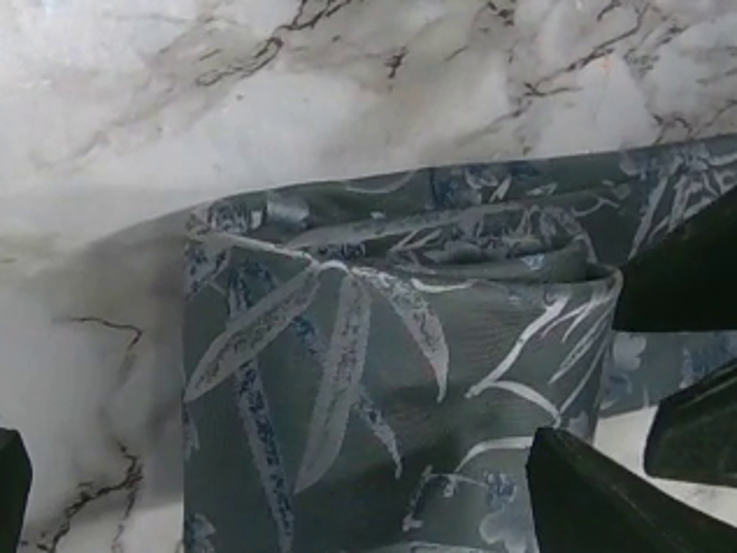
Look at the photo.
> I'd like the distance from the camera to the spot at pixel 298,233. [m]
0.191 meters.
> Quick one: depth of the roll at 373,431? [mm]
146 millimeters.
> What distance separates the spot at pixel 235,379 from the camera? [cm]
14.7 centimeters.
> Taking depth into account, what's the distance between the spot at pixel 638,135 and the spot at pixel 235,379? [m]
0.153 meters.
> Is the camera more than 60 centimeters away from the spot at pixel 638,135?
No.
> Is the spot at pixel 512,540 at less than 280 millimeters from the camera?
Yes.
